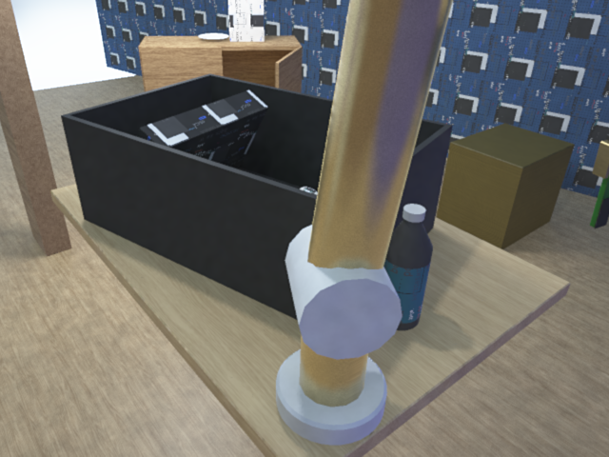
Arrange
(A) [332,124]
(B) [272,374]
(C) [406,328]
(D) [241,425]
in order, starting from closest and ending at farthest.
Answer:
1. (A) [332,124]
2. (D) [241,425]
3. (B) [272,374]
4. (C) [406,328]

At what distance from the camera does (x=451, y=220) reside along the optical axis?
8.868 feet

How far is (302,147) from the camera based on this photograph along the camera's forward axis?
113.0 centimetres

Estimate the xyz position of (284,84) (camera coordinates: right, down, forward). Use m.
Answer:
(-0.089, -0.655, 2.282)

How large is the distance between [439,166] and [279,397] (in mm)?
536

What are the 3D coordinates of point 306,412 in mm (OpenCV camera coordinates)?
(3, 217, 592)

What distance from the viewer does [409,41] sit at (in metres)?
0.39

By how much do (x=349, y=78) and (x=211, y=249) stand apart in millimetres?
480

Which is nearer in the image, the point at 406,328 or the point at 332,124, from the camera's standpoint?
the point at 332,124

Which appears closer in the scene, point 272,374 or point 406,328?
point 272,374

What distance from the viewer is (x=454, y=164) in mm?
2577

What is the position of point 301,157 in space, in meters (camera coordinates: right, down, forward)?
(-0.008, -0.161, 1.144)

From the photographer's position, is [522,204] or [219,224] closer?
[219,224]

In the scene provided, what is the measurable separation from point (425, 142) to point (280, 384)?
18.44 inches

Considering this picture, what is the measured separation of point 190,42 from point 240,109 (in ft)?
5.48

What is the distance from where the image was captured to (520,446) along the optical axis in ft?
5.17

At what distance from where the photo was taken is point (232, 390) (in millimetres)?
660

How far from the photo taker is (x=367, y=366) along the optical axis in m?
0.66

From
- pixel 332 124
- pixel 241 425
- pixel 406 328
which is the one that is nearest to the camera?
pixel 332 124

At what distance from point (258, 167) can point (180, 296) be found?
49.2 cm

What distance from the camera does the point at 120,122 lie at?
101.8 centimetres

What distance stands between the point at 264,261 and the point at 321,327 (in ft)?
0.91

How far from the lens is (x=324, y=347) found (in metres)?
0.52
